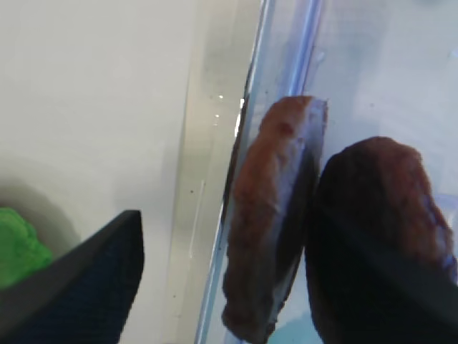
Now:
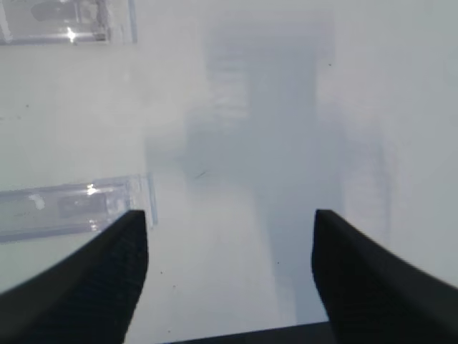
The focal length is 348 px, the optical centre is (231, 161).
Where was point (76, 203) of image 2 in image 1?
out of view
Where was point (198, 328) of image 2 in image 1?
out of view
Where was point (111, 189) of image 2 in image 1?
out of view
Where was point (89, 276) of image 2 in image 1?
on the gripper
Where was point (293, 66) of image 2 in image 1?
out of view
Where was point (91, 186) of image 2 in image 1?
out of view
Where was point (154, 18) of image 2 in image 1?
out of view
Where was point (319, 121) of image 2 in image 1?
out of view
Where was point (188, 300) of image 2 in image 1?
out of view
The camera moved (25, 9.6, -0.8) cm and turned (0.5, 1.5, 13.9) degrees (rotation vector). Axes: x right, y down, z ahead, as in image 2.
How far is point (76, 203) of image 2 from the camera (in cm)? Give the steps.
In image 1: out of view, so can't triangulate
Depth ≈ 23.7 cm
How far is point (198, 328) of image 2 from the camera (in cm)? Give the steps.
In image 1: out of view, so can't triangulate
Depth ≈ 26.9 cm
